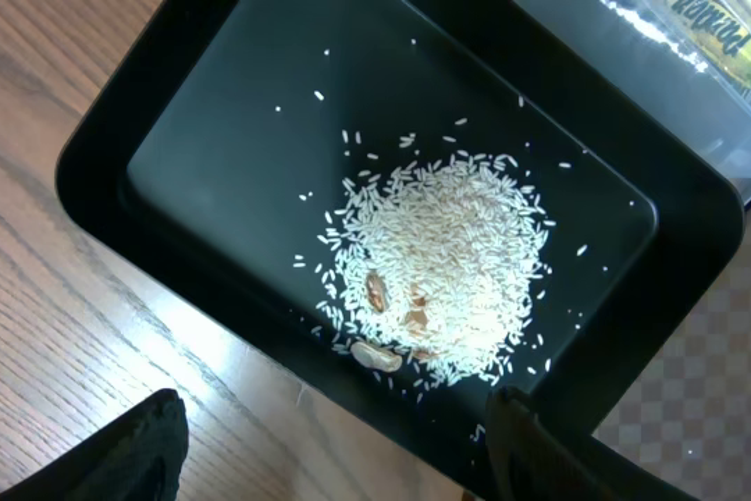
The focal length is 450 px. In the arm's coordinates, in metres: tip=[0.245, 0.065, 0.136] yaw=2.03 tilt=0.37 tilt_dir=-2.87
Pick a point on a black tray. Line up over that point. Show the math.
Black tray: at (188, 166)
Going straight down, the gripper lands at: (311, 289)
Gap right in the image ≈ -0.063 m
Gap up in the image ≈ 0.062 m
Image right, in the arm's axes = (cos(yaw), sin(yaw)) = (cos(2.03), sin(2.03)) = (-0.443, 0.896)
Image up, in the arm's axes = (-sin(yaw), cos(yaw)) = (-0.896, -0.443)
Move = gap right × image right + gap up × image up = -0.063 × (-0.443, 0.896) + 0.062 × (-0.896, -0.443) = (-0.028, -0.084) m
Target = tip + move = (0.245, 0.065) + (-0.028, -0.084) = (0.217, -0.019) m
Length of the move = √((-0.028)² + (-0.084)²) = 0.089 m
Lined up before the move (within 0.02 m)? 0.089 ≥ 0.02, so no
